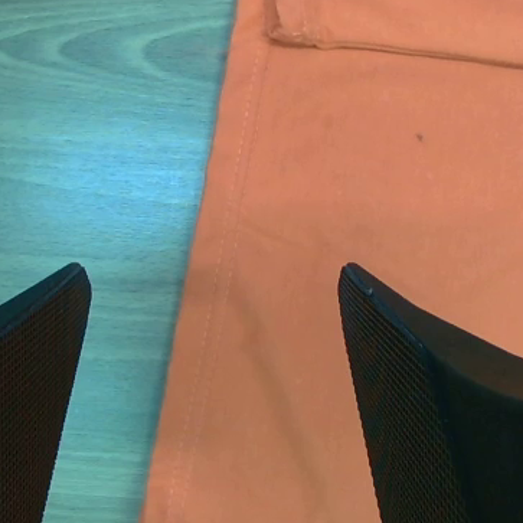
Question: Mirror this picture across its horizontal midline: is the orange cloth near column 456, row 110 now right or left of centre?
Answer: Right.

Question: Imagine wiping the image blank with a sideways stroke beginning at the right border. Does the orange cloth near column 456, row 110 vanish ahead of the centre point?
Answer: Yes.

